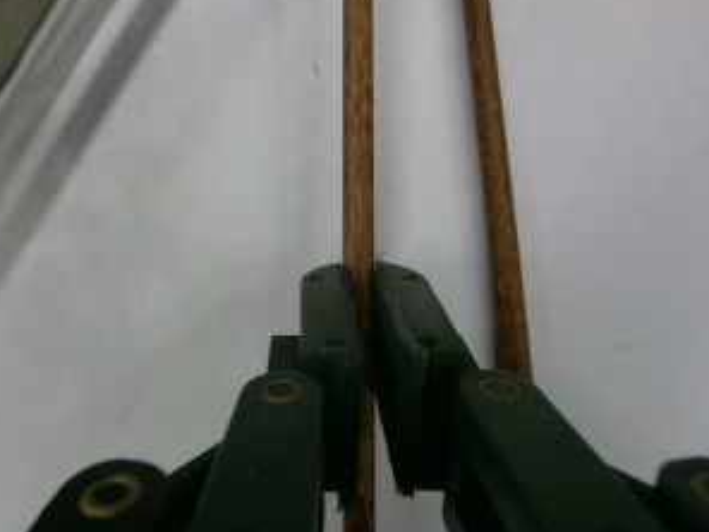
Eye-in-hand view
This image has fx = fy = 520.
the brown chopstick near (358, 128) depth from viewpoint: 11.6 cm
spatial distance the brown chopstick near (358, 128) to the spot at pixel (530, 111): 4.2 cm
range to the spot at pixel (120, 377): 11.9 cm
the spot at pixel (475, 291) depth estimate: 12.2 cm
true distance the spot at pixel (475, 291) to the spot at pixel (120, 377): 8.6 cm
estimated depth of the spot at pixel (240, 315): 12.1 cm
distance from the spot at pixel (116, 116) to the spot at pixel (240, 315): 5.7 cm
